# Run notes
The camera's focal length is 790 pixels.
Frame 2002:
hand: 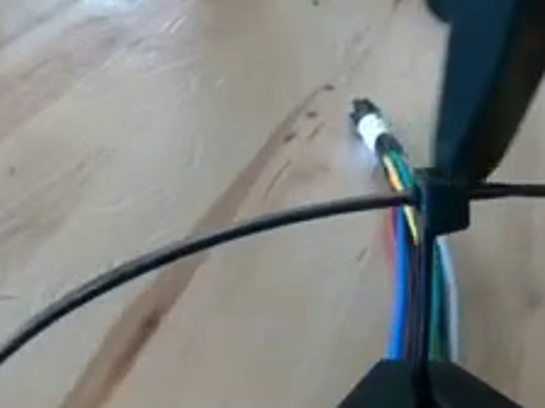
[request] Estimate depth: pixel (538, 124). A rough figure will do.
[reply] It's roughly 31 cm from the lens.
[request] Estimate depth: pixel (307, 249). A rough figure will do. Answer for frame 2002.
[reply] Estimated at 23 cm.
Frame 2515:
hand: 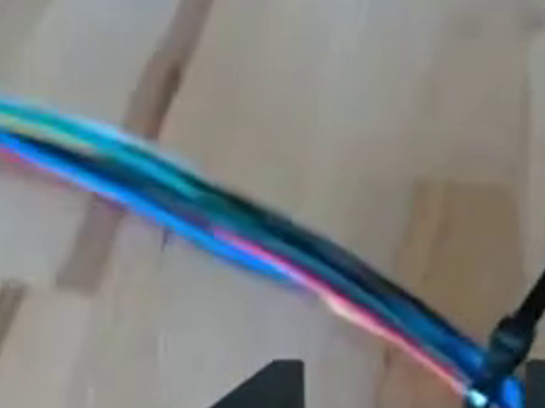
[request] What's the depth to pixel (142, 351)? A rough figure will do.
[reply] That's 16 cm.
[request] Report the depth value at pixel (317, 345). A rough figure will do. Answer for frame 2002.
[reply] Close to 19 cm.
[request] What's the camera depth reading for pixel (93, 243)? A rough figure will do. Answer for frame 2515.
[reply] Somewhere near 18 cm.
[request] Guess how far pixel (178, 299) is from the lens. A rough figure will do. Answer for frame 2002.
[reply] Looks like 21 cm.
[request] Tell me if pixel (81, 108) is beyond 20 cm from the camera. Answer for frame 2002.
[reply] yes
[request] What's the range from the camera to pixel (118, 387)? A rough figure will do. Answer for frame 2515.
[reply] 16 cm, roughly.
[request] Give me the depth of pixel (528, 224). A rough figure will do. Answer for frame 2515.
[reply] The camera is 18 cm from pixel (528, 224).
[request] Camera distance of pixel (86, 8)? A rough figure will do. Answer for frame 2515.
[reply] Approximately 23 cm.
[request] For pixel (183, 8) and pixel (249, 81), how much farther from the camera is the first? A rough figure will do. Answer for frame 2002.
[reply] Around 7 cm deeper.
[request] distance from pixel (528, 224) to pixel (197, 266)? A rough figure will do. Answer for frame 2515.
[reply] approx 8 cm
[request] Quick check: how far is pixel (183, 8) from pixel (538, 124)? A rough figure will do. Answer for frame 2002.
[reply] 18 cm
